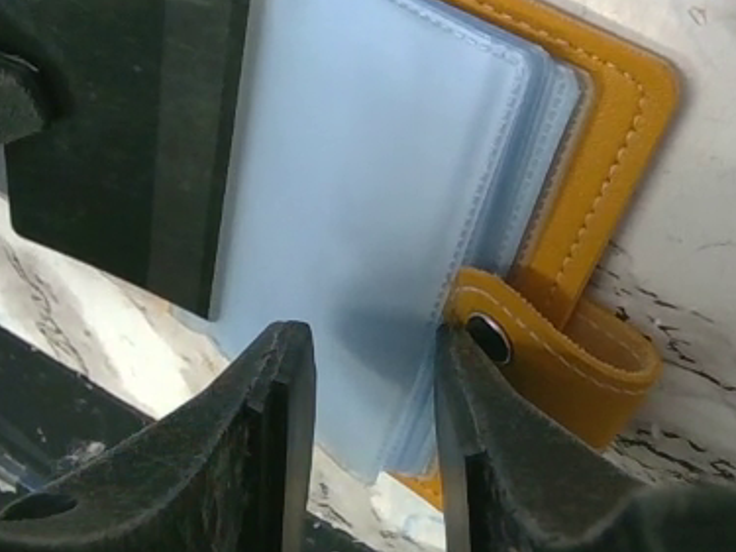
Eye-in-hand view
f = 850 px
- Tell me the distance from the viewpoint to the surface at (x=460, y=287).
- 14.0 centimeters.
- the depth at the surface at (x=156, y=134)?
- 16.5 centimeters.
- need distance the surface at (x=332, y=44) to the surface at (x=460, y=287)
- 4.5 centimeters.
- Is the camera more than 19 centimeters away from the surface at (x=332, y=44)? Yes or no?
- No.
